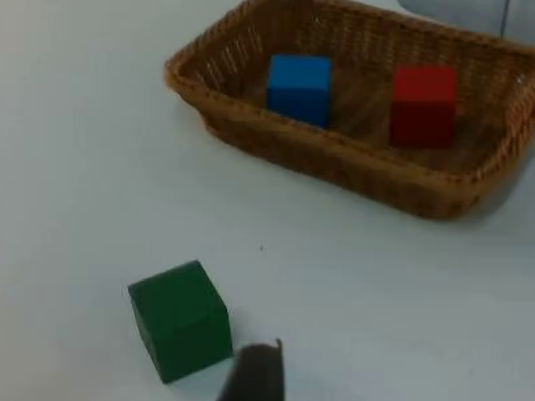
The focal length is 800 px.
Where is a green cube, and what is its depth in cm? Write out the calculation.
Location: (180, 309)
Edges: (163, 273), (203, 369)
Apparent size = sqrt((203 - 163)^2 + (369 - 273)^2) = 104 px
True size: about 6.7 cm
Depth = focal length * true size / apparent size = 800 * 6.7 / 104 = 51.5 cm
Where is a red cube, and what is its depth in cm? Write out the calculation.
Location: (423, 115)
Edges: (424, 66), (424, 147)
Apparent size = 147 - 66 = 81 px
True size: about 6.5 cm
Depth = focal length * true size / apparent size = 800 * 6.5 / 81 = 64.2 cm
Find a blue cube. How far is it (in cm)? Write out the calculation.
Location: (300, 78)
Edges: (267, 89), (328, 92)
Apparent size = sqrt((328 - 267)^2 + (92 - 89)^2) = 61 px
True size: about 4.9 cm
Depth = focal length * true size / apparent size = 800 * 4.9 / 61 = 64.3 cm
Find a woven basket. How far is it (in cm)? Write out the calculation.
Location: (511, 85)
Edges: (186, 47), (526, 146)
Apparent size = sqrt((526 - 186)^2 + (146 - 47)^2) = 354 px
True size: about 29.1 cm
Depth = focal length * true size / apparent size = 800 * 29.1 / 354 = 65.8 cm
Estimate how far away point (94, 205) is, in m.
0.645
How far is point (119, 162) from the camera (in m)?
0.684
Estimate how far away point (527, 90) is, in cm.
65.7
